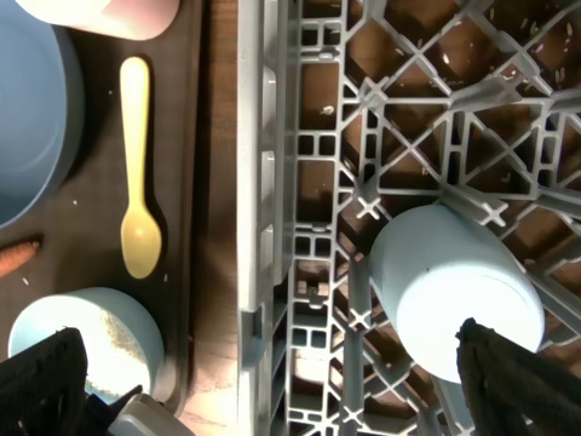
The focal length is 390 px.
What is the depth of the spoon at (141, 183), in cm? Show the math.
True size ≈ 16.0 cm
Edges: (141, 59), (141, 277)
Size in the image = 277 - 59 = 218 px
Distance from the camera = focal length · true size / size in the image = 390 · 16.0 / 218 = 28.6 cm
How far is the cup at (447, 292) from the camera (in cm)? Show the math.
True size ≈ 5.9 cm
Edges: (392, 323), (512, 258)
Size in the image = √((512 - 392)² + (323 - 258)²) = 136 px
Distance from the camera = focal length · true size / size in the image = 390 · 5.9 / 136 = 16.9 cm
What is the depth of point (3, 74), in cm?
30.2
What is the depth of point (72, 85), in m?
0.25
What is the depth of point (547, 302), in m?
0.21
